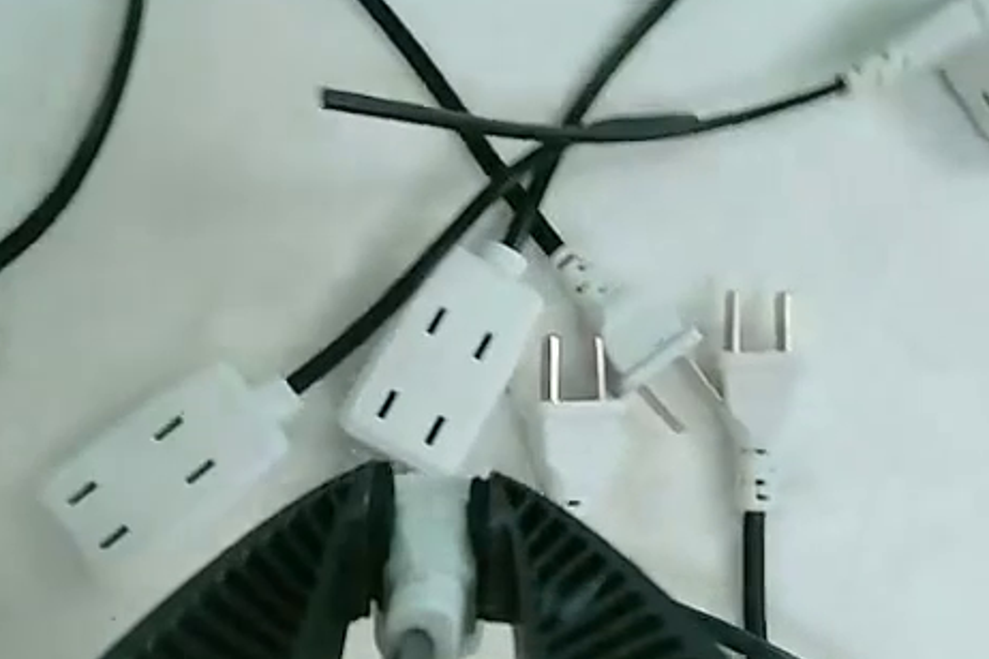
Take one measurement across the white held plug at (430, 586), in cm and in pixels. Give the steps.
Real span ≈ 1.2 cm
Opposite edges: (383, 583), (475, 590)
Apparent span = √((475 - 383)² + (590 - 583)²) = 92 px
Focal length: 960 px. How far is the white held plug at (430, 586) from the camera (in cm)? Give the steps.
Depth = focal length × real span / apparent span = 960 × 1.2 / 92 = 12.5 cm
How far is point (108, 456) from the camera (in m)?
0.203
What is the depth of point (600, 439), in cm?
22.2
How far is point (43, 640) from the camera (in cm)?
21.4
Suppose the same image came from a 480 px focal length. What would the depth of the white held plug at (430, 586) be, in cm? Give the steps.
Depth = focal length × real span / apparent span = 480 × 1.2 / 92 = 6.3 cm
